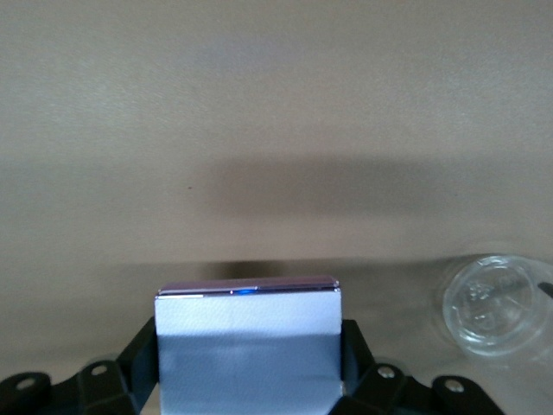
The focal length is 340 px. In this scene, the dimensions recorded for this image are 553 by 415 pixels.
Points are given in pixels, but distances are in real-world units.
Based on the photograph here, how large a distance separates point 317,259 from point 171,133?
0.102 m

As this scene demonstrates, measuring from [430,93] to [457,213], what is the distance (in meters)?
0.067

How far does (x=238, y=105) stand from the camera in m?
0.168

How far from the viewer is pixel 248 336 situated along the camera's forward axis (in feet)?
0.439

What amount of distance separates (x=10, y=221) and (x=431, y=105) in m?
0.228

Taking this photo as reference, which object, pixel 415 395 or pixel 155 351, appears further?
pixel 155 351

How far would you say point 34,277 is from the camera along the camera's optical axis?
0.179 meters

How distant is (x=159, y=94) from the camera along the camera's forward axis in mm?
165

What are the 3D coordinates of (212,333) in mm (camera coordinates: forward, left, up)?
(133, 26, -50)

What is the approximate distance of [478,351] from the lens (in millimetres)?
204

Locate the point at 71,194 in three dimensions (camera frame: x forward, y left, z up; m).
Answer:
(0.172, 0.107, 0.008)

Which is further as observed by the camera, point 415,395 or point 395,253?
point 395,253

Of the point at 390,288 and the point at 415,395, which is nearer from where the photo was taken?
the point at 415,395

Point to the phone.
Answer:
(249, 347)

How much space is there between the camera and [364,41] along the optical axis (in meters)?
0.165

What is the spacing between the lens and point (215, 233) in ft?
0.590

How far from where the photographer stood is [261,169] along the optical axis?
0.175m

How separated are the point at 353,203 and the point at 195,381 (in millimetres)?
114
